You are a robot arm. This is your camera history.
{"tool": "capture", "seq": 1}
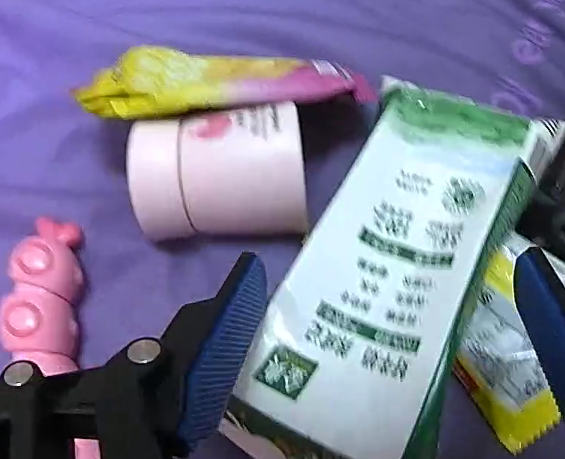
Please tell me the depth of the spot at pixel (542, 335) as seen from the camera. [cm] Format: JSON {"value_cm": 8.6}
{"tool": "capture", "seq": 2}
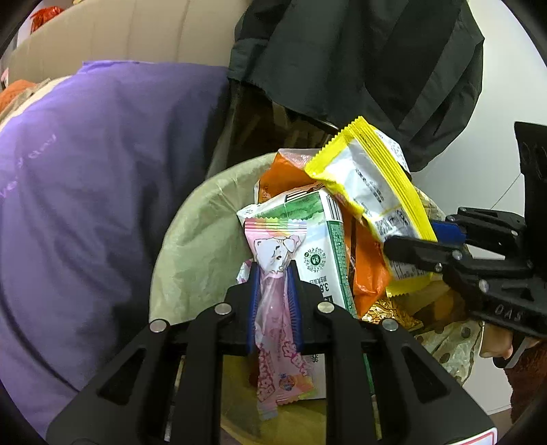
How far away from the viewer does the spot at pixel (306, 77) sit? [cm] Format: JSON {"value_cm": 33.5}
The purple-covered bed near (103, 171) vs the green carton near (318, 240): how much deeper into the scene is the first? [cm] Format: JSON {"value_cm": 2.6}
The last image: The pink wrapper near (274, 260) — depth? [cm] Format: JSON {"value_cm": 11.4}
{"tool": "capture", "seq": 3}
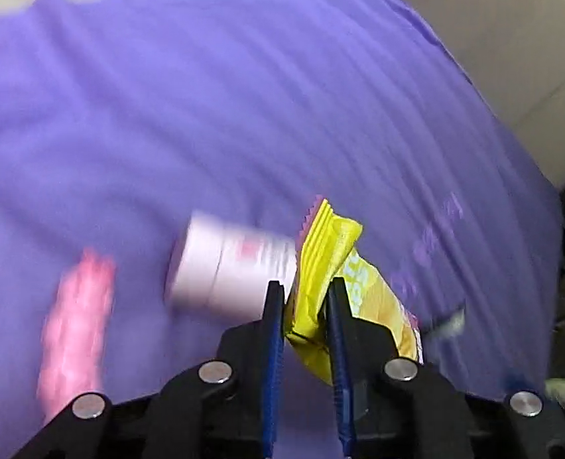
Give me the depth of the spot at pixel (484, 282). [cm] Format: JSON {"value_cm": 39.2}
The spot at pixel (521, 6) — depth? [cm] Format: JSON {"value_cm": 61.5}
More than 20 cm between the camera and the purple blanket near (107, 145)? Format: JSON {"value": true}
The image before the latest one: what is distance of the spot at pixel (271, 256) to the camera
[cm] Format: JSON {"value_cm": 11.5}
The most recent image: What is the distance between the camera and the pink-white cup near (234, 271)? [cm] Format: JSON {"value_cm": 22.1}
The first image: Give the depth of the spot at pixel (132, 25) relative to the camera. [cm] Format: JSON {"value_cm": 24.9}
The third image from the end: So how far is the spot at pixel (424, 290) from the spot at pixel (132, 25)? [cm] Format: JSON {"value_cm": 23.0}
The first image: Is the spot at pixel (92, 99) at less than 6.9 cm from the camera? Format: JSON {"value": false}
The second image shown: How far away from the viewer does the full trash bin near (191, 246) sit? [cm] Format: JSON {"value_cm": 11.8}
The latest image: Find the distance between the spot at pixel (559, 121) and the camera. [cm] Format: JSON {"value_cm": 66.8}
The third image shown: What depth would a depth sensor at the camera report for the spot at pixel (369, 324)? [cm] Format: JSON {"value_cm": 9.6}
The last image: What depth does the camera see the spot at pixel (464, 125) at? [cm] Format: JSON {"value_cm": 57.3}
